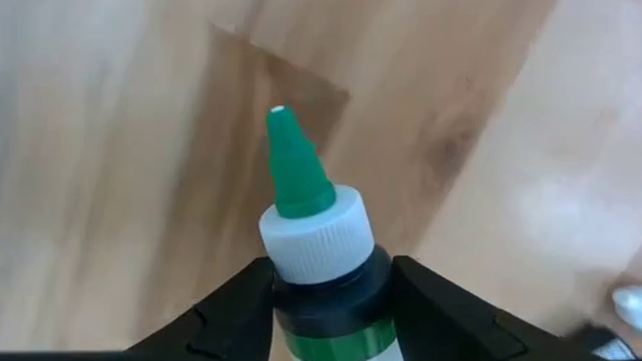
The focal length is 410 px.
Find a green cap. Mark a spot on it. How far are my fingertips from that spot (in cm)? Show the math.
Where the fingertips would meet: at (336, 277), depth ≈ 11.0 cm
Green cap: at (305, 190), depth ≈ 9.6 cm
Forward = object depth - fingertip depth = 9.6 - 11.0 = -1.4 cm
Right of the fingertips ≈ -0.8 cm
Down from the fingertips ≈ -2.3 cm
Distance = √(forward² + right² + down²) = √((-1.4)² + (-0.8)² + (-2.3)²) = 2.8 cm
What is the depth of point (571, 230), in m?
0.15
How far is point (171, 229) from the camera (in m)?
0.12
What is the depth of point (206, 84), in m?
0.11
